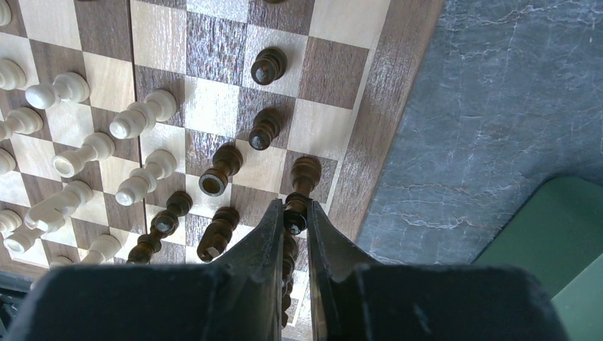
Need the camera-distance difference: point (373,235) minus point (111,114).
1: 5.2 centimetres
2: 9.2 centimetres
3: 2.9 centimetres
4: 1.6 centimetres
1
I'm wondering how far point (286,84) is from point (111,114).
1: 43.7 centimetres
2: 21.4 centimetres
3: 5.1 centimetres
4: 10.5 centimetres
4
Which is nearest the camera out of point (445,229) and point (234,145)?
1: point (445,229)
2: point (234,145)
2
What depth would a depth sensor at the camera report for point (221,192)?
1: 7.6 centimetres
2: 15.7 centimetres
2
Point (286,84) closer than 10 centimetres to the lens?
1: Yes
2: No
2
